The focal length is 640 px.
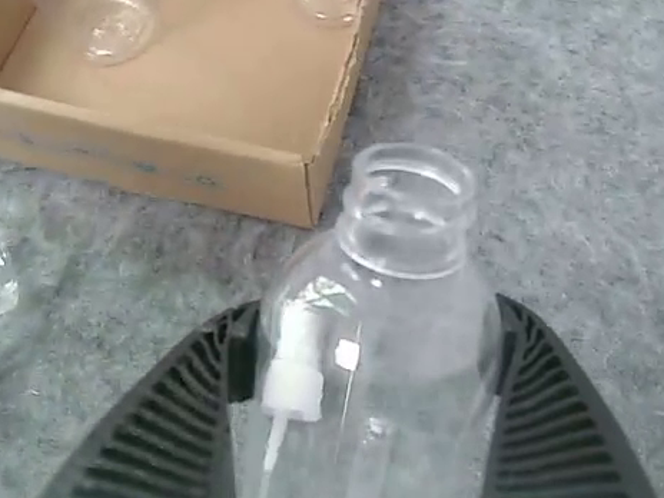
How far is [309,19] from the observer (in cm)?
30.0

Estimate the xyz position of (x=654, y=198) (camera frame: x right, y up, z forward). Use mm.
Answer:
(132, 21, 257)

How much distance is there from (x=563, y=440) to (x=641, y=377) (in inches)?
6.15

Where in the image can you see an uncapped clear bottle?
(387, 226)

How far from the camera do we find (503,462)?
9.5cm

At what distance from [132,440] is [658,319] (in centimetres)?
20.7

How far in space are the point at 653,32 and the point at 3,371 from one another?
0.31 meters

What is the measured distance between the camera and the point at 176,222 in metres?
0.26

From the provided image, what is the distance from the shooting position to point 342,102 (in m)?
0.23

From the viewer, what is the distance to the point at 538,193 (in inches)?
10.24

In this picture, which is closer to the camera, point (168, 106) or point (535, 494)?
point (535, 494)

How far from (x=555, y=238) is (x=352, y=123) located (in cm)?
9.8

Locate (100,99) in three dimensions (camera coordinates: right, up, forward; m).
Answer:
(-0.101, 0.066, 0.289)

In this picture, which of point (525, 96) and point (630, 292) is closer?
point (630, 292)

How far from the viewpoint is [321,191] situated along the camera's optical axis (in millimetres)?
241

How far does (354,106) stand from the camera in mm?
282

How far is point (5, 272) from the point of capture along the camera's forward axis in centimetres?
25.7

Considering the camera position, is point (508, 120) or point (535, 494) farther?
point (508, 120)
